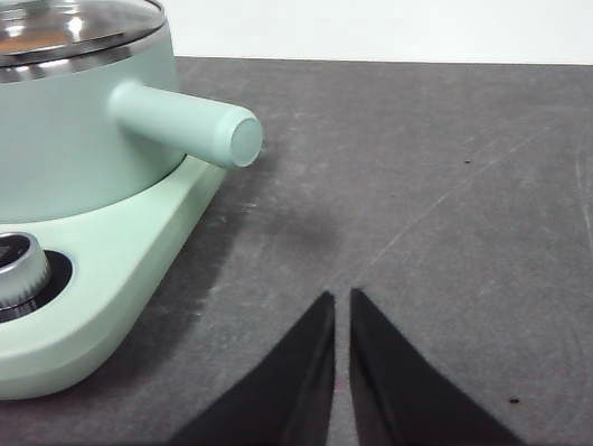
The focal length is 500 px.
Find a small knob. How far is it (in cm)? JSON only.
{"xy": [11, 269], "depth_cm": 22.1}
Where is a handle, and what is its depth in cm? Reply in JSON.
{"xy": [220, 132], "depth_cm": 24.0}
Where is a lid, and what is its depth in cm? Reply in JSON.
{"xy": [29, 20], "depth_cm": 26.4}
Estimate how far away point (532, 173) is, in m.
0.444
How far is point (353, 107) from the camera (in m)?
0.581
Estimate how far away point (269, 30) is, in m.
0.714
